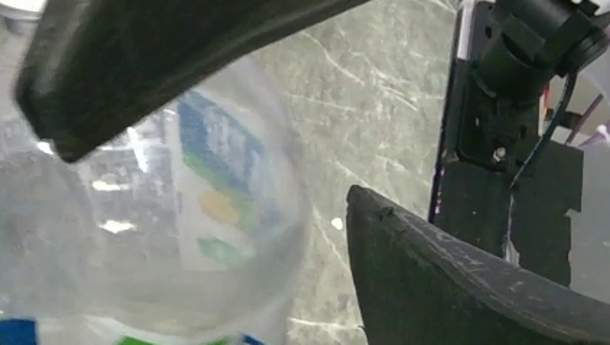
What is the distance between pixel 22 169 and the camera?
82 mm

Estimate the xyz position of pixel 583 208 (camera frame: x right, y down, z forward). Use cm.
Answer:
(23.8, 3.0, 59.9)

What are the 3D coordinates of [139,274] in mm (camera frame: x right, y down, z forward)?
(-26, 16, 95)

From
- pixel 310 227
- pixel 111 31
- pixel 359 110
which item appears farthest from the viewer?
pixel 359 110

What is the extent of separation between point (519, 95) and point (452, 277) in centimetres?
54.6

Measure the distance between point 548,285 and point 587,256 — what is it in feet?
1.687

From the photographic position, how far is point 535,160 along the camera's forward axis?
606mm

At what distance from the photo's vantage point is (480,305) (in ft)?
0.299

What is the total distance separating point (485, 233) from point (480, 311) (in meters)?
0.493

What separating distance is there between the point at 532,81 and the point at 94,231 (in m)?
0.560

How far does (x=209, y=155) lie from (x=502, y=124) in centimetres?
55.0

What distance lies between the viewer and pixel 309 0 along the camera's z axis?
0.089 m

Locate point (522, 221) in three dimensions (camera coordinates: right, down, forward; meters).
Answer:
(0.181, 0.040, 0.577)

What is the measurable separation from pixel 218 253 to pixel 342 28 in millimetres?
569

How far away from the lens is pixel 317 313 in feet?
1.653

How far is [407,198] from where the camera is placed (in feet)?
1.867

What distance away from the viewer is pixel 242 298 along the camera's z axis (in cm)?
10.8

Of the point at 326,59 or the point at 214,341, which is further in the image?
the point at 326,59

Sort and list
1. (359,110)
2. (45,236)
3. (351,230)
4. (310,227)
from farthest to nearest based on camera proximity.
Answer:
(359,110)
(310,227)
(351,230)
(45,236)

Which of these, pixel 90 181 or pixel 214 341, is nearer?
pixel 90 181

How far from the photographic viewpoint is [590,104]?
650mm

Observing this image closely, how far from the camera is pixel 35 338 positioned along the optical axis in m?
0.096

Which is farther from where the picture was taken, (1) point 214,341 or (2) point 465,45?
(2) point 465,45
